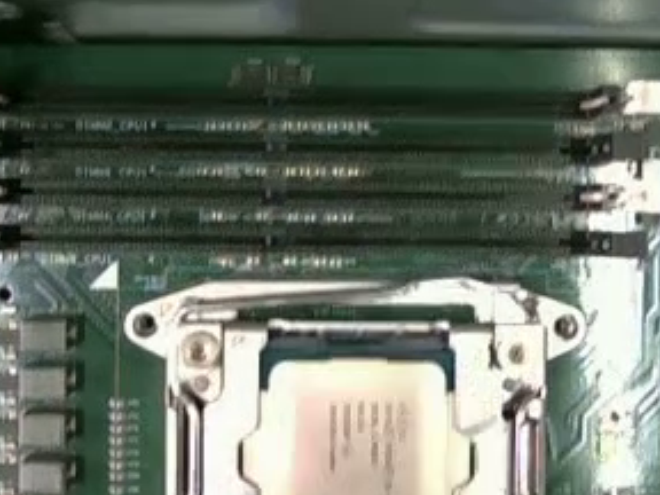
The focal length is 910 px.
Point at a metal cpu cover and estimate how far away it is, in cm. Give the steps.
Pixel: (365, 431)
Edges: (167, 446), (543, 449)
Apparent size = sqrt((543 - 167)^2 + (449 - 446)^2) = 376 px
Physical size: about 8.2 cm
Distance = focal length * physical size / apparent size = 910 * 8.2 / 376 = 19.8 cm
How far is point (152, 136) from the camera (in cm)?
20.2
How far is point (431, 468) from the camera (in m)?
0.196
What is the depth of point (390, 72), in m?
0.203
